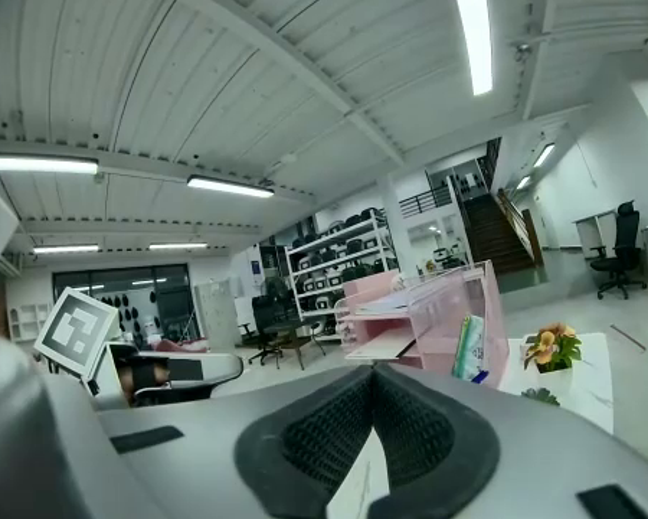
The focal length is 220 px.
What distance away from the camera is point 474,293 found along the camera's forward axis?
47.2 centimetres

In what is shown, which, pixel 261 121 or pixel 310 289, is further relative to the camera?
pixel 310 289

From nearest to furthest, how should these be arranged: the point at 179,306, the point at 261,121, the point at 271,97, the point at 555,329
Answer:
the point at 555,329
the point at 271,97
the point at 261,121
the point at 179,306

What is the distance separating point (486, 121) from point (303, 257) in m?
3.992

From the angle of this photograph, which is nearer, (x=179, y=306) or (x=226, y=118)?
(x=226, y=118)

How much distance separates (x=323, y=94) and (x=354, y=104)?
20.15 inches

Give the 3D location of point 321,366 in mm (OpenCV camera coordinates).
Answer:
(-71, 1444, 2813)

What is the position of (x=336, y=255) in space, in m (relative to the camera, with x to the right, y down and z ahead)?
(0.212, -0.064, 3.893)

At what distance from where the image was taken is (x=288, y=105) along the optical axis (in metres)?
2.004

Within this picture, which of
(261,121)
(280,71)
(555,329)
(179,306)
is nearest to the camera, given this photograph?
(555,329)

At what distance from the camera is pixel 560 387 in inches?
8.41

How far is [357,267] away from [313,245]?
39.08 inches

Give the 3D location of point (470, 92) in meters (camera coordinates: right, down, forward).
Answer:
(1.638, -2.039, 1.818)

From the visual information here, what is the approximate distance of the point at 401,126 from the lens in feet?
8.200

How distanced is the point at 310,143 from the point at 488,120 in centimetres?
263.1

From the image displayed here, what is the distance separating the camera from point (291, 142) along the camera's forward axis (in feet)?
8.555

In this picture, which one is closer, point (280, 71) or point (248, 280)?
point (280, 71)

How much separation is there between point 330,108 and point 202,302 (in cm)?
540.7

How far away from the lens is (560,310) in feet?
5.069

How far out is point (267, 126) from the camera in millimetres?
2251

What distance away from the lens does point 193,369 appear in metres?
0.191

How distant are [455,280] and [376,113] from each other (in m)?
2.531

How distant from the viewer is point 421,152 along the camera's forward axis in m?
2.989
